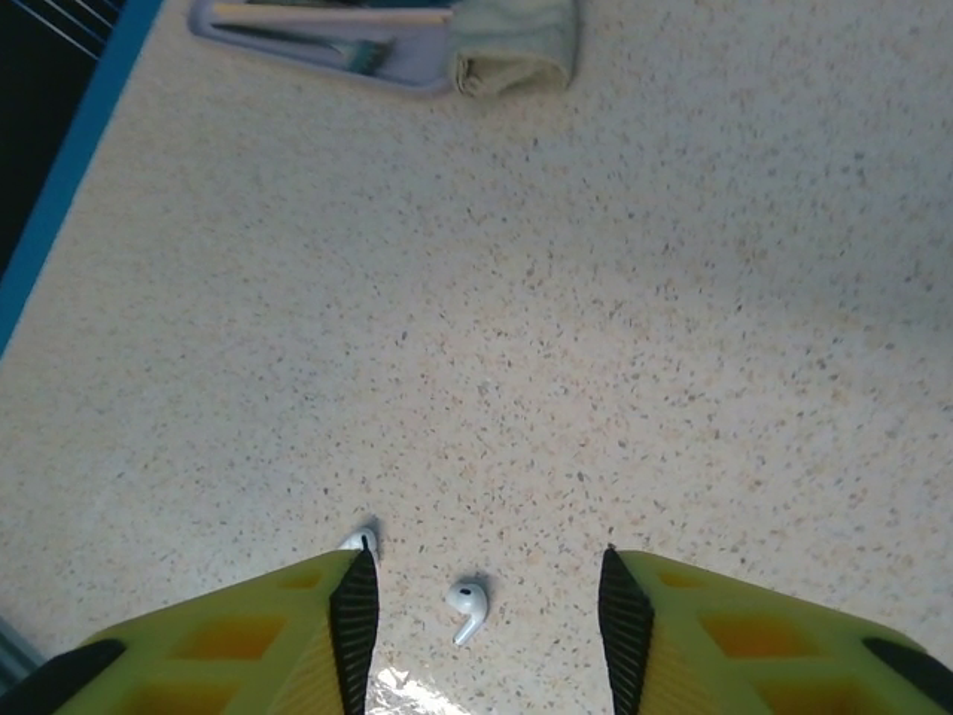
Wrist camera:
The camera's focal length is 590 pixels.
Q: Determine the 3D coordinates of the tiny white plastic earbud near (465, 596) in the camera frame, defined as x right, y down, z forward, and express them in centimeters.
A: [-0.7, 11.7, 29.1]
